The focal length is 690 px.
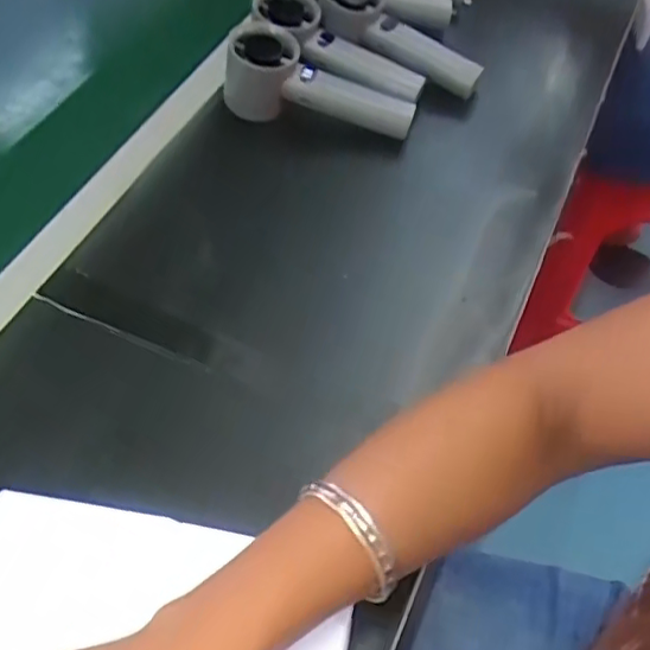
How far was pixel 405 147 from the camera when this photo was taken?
0.58 m

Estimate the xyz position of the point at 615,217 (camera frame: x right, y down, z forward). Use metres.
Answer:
(0.414, -0.153, 0.994)

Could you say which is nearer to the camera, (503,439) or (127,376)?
(503,439)

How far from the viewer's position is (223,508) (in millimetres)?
390

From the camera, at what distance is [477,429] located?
1.089 feet

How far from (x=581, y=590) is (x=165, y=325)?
0.35 meters

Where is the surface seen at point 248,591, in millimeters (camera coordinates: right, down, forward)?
(-33, 114, 291)

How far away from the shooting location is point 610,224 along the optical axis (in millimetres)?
1003

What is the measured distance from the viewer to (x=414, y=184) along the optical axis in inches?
23.31

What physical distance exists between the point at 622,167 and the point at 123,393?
0.69 metres

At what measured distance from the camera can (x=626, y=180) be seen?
896 mm

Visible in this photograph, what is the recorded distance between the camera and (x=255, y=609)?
28.5 cm

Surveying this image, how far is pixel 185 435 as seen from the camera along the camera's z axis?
0.41 meters

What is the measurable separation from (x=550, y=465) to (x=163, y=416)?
0.23m

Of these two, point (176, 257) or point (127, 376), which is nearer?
point (127, 376)

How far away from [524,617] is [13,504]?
13.39 inches

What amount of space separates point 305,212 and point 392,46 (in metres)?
0.18

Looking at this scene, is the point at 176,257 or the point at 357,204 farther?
the point at 357,204

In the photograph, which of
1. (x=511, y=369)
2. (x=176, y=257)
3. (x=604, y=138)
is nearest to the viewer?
(x=511, y=369)

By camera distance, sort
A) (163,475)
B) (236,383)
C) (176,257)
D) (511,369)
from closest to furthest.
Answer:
1. (511,369)
2. (163,475)
3. (236,383)
4. (176,257)

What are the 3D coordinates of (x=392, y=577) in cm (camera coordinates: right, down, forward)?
(3.0, 11.1, 30.1)

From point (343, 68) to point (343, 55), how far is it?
0.048ft

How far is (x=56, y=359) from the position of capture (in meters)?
0.44
